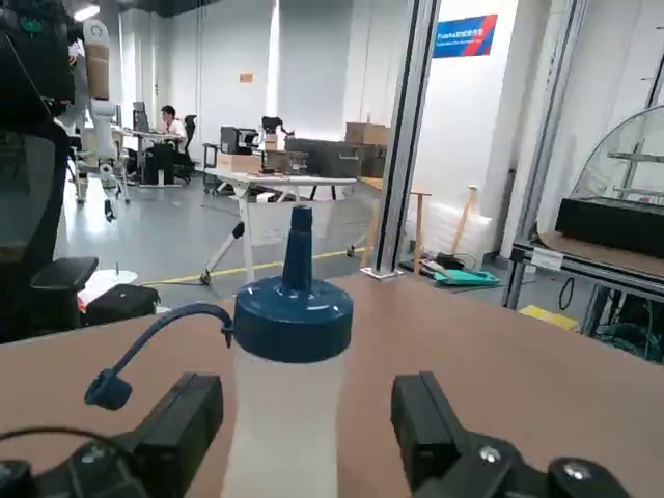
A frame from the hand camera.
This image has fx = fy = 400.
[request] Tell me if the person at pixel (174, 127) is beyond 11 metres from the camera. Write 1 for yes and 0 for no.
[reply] 0
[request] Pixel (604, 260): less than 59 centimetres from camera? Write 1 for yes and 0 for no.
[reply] 0
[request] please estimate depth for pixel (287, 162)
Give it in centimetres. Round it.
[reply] 242 centimetres or so.
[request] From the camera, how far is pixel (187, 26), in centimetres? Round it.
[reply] Roughly 568 centimetres.
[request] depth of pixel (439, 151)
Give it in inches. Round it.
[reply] Roughly 141 inches from the viewpoint.
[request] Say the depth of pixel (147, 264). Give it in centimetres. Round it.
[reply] It's 281 centimetres away.
